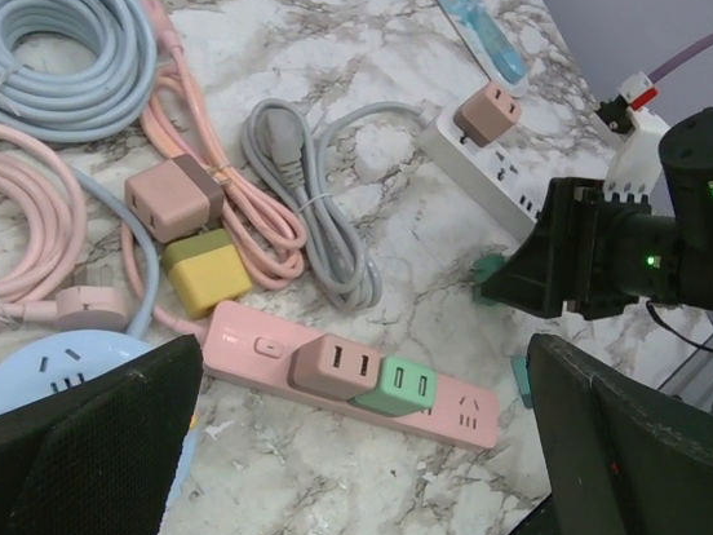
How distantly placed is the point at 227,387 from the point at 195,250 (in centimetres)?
8.9

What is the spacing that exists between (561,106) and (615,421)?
0.657 m

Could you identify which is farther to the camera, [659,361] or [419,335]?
[659,361]

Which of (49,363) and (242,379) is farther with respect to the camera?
(242,379)

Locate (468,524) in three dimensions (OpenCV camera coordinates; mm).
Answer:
(84, 193, 411)

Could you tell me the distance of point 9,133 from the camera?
0.293m

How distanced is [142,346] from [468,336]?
26.7cm

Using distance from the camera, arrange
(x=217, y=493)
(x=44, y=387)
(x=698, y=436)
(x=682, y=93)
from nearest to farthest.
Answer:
(x=698, y=436)
(x=44, y=387)
(x=217, y=493)
(x=682, y=93)

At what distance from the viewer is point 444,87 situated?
571mm

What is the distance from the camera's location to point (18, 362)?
28.4 cm

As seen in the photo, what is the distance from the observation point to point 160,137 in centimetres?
38.4

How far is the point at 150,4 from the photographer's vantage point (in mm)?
387

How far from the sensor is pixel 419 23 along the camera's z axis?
0.584 m

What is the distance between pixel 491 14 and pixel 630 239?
0.418 meters

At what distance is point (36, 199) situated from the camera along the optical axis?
1.069 ft

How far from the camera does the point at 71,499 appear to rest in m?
0.089

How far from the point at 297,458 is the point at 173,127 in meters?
0.239

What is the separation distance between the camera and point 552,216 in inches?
15.19

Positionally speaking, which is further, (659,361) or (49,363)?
(659,361)

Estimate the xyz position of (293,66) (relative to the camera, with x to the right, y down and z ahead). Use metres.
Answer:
(-0.052, -0.169, 0.478)

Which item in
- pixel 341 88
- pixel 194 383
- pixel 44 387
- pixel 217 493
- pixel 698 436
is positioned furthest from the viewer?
pixel 341 88

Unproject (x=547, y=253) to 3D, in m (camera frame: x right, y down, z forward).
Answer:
(0.140, -0.010, 0.403)

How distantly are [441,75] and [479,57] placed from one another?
0.075 metres
